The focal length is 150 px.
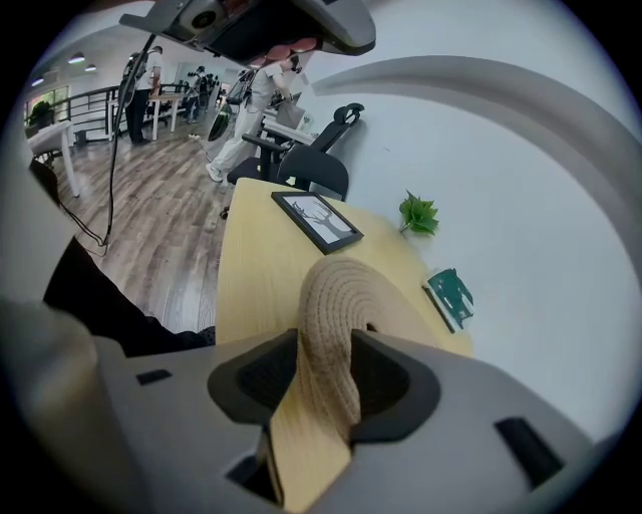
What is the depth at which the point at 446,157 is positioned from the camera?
43.9 cm

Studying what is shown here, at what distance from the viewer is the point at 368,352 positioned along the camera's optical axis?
8.5cm

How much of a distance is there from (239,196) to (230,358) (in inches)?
13.14

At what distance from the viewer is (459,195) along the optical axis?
1.352ft

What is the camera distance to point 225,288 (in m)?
0.167

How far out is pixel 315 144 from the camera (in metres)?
0.912

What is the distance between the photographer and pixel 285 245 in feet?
0.858

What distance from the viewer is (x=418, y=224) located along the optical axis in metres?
0.504

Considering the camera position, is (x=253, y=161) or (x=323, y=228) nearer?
(x=323, y=228)

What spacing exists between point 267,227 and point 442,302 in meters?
0.456

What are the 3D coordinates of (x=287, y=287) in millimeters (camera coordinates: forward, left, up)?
(208, 51, -43)

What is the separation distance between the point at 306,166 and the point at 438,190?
674mm

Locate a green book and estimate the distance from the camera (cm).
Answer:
(448, 294), 33.3 cm

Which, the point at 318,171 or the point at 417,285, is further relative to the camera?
the point at 318,171

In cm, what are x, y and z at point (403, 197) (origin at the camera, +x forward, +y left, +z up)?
(61.6, -36.2, 27.0)

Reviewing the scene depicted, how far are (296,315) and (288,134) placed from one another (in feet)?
5.622

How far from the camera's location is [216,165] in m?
1.425

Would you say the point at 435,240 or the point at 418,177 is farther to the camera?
the point at 418,177
